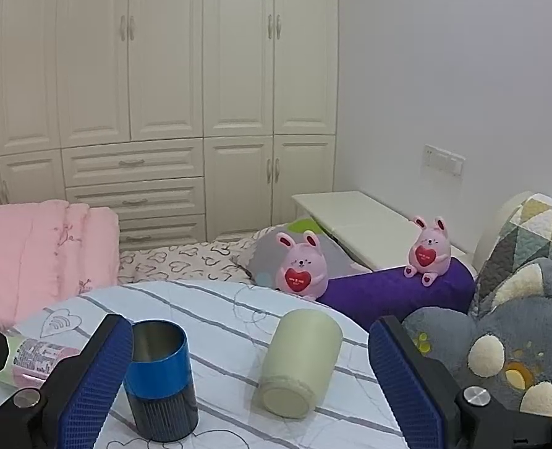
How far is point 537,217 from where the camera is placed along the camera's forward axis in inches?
32.43

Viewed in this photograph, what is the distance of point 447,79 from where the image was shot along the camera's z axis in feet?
4.19

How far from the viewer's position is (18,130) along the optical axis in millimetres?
1659

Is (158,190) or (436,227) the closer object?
(436,227)

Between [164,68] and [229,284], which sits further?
[164,68]

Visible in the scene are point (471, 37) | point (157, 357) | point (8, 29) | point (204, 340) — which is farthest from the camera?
point (8, 29)

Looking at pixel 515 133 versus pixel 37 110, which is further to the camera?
pixel 37 110

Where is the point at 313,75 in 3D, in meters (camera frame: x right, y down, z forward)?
(0.225, -0.848, 2.068)

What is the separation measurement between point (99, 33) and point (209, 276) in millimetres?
1363

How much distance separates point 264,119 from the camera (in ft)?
6.81

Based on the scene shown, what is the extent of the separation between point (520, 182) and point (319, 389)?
1.04 meters

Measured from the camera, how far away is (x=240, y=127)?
2049 millimetres

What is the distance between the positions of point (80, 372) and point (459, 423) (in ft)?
0.30

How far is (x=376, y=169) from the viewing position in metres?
1.85

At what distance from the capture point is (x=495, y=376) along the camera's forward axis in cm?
64.5

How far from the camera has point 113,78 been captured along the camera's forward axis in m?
1.75

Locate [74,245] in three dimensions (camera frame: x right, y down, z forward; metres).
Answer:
(-0.691, 0.072, 1.185)

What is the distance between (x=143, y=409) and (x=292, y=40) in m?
2.06

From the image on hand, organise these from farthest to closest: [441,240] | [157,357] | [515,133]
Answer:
[515,133]
[441,240]
[157,357]

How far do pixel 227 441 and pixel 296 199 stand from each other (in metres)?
1.59

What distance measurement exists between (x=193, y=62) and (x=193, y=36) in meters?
0.14

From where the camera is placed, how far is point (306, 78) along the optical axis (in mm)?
2061

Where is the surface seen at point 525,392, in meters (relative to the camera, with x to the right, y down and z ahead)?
(0.490, 0.321, 0.571)
